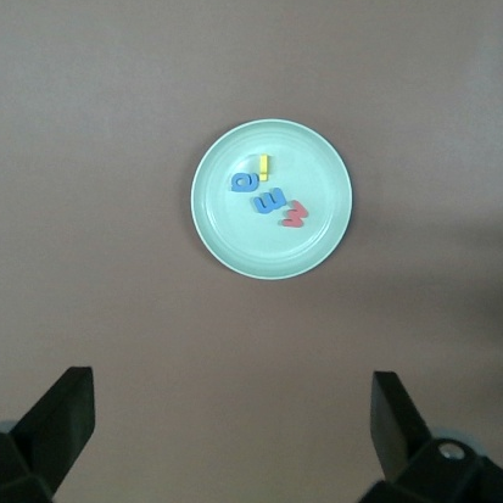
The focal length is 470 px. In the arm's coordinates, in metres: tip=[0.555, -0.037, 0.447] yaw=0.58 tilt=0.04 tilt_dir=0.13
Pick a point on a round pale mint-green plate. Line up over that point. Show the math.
Round pale mint-green plate: pixel (247, 240)
Where the gripper would land: (243, 227)
Gap right in the image ~ 0.006 m
Gap up in the image ~ -0.017 m
Image right, in the arm's axes = (cos(yaw), sin(yaw)) = (cos(0.58), sin(0.58)) = (0.836, 0.548)
Image up, in the arm's axes = (-sin(yaw), cos(yaw)) = (-0.548, 0.836)
Move = gap right * image right + gap up * image up = 0.006 * (0.836, 0.548) + (-0.017) * (-0.548, 0.836) = (0.014, -0.011) m
New position = tip + move = (0.555, -0.037) + (0.014, -0.011) = (0.569, -0.048) m
Length of the move = sqrt(0.014**2 + (-0.011)**2) = 0.018 m
Lined up before the move (within 0.02 m)? 0.018 < 0.02, so yes
